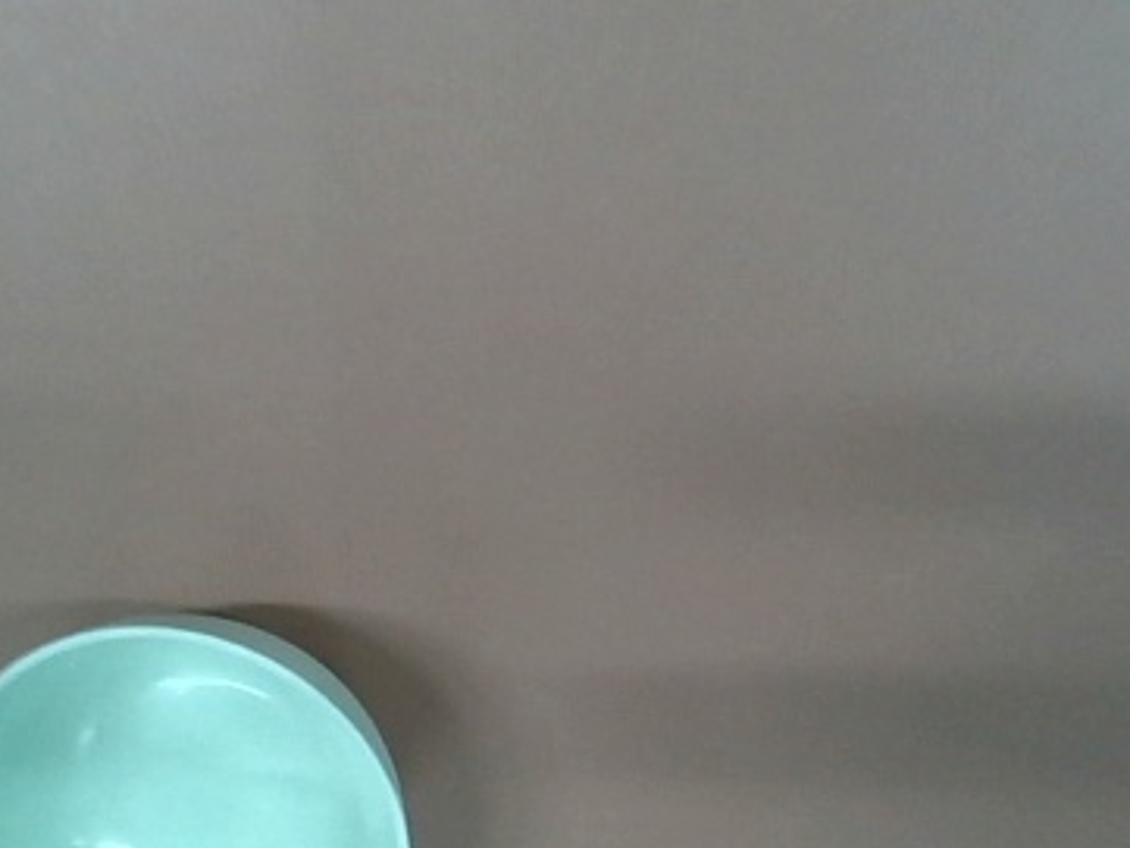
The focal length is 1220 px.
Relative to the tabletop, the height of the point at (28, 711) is 0.031m.
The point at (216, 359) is 0.000m above the tabletop.
